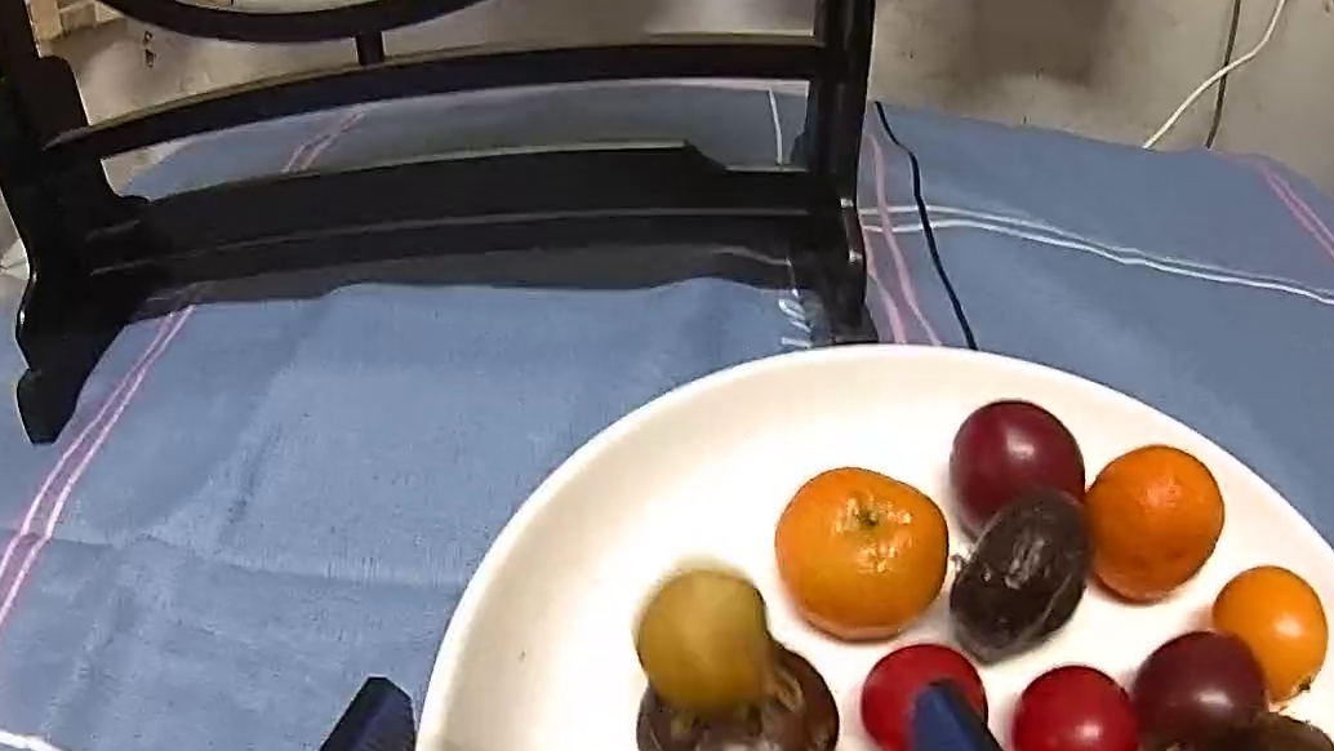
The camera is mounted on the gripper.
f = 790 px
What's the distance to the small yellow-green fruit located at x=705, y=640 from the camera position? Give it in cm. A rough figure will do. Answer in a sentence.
The estimated depth of the small yellow-green fruit located at x=705, y=640 from the camera is 14 cm.
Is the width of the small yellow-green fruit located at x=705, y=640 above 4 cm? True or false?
False.
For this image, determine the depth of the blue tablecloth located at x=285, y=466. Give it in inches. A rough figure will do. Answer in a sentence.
The distance between the lens and the blue tablecloth located at x=285, y=466 is 10 in.
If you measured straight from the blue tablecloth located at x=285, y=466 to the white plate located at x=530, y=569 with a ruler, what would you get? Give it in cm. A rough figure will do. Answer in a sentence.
From the blue tablecloth located at x=285, y=466 to the white plate located at x=530, y=569 it is 12 cm.
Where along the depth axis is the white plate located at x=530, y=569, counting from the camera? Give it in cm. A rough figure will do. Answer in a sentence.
The white plate located at x=530, y=569 sits 18 cm from the camera.
